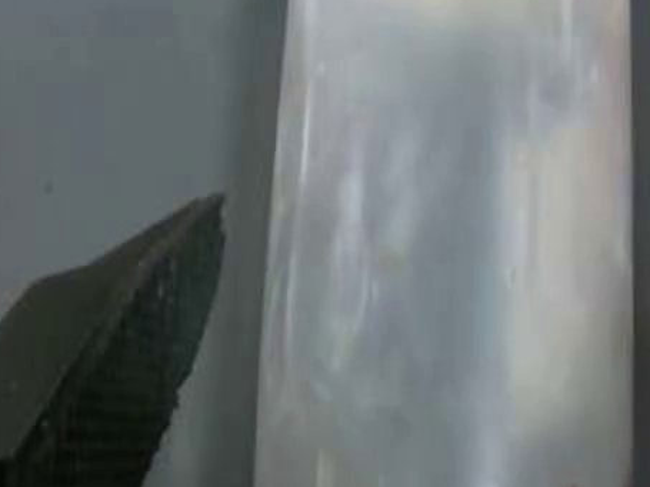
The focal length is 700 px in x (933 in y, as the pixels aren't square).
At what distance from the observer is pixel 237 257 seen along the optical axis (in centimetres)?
16.2

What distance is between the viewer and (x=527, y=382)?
92mm

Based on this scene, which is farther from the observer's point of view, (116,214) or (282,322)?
(116,214)

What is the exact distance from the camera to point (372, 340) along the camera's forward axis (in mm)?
99

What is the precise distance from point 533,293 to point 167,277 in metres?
0.053

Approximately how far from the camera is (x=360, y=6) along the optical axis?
0.119 metres

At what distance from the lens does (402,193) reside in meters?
0.104

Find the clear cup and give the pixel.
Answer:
(460,142)

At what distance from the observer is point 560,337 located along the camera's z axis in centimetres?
9.5

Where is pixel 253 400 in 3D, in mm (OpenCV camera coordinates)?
(-14, 24, 147)

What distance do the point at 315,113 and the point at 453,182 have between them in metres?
0.028

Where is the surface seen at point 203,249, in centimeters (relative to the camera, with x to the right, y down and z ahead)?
(-1.9, 0.0, 11.8)

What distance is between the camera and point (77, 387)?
0.087m

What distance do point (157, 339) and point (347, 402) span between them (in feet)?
0.092

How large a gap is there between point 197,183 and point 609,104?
0.098m

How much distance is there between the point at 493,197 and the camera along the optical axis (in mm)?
100

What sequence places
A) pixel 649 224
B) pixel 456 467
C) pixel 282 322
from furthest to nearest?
pixel 649 224
pixel 282 322
pixel 456 467

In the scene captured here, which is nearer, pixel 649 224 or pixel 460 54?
pixel 460 54
